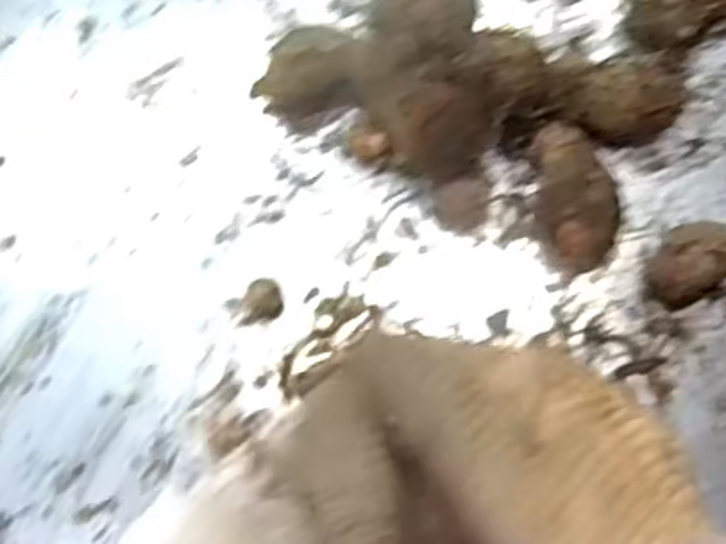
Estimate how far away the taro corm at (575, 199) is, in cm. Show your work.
Edge pixels: (562, 122), (579, 275)
True size ≈ 7.7 cm
Apparent size = √((579 − 562)² + (275 − 122)²) = 154 px
Focal length ≈ 1060 px
Depth = focal length × true size / apparent size = 1060 × 7.7 / 154 = 53.0 cm
